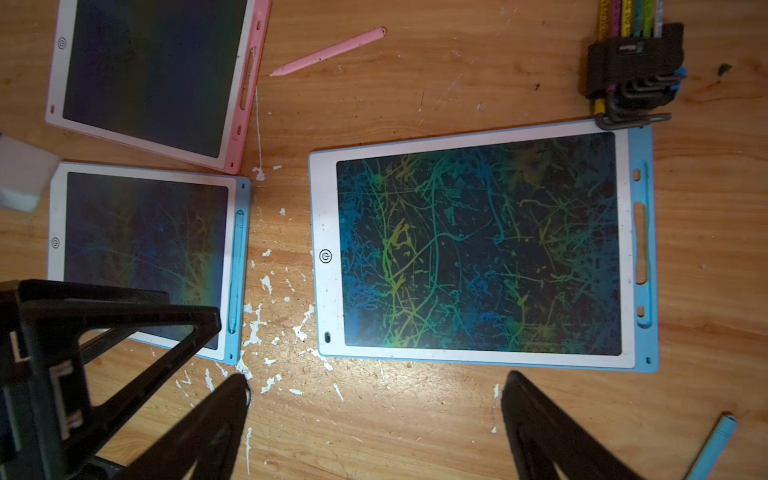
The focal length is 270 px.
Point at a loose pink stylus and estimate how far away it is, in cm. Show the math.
Position in the image: (329, 53)
Edges: (270, 76), (386, 30)
Span in pixels = √((386 - 270)² + (76 - 30)²) = 125 px
Real span ≈ 12.3 cm
Distance from the camera = focal length · real span / span in pixels = 270 · 12.3 / 125 = 26.6 cm
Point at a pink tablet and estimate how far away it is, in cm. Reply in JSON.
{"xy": [153, 75], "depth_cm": 30.8}
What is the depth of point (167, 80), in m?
0.30
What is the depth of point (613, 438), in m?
0.22
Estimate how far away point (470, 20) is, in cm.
23.4
